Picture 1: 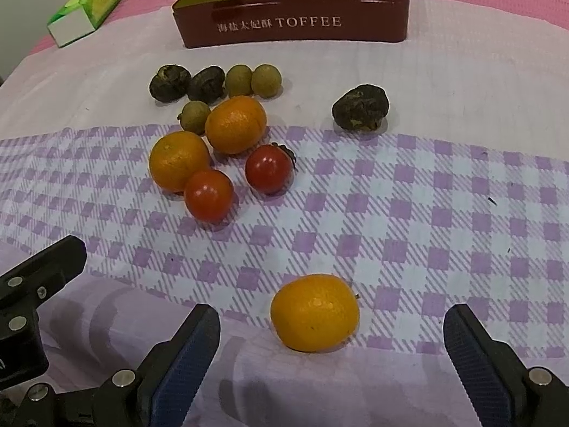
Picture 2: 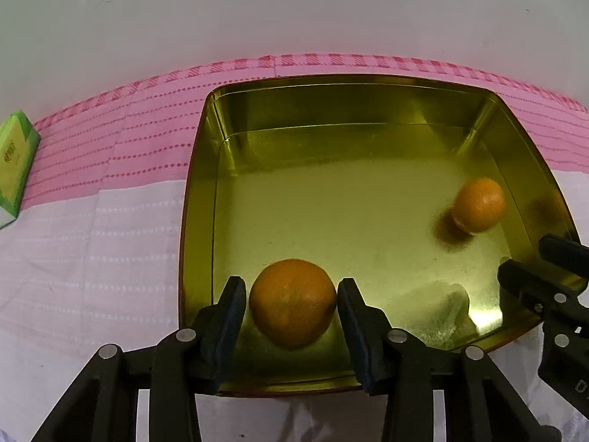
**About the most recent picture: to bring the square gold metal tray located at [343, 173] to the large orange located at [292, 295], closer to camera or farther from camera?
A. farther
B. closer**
B.

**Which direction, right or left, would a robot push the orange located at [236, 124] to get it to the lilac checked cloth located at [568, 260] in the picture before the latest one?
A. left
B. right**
B.

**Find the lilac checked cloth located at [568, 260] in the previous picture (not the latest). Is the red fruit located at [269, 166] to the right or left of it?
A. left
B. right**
A.

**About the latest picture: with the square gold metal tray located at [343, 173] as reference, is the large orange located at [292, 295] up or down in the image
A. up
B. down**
B.

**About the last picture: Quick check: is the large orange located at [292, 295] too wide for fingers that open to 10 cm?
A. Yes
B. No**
B.

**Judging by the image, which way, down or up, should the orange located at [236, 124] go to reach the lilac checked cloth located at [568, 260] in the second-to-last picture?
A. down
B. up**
A.

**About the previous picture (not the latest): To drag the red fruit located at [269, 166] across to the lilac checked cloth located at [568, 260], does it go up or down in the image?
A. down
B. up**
A.

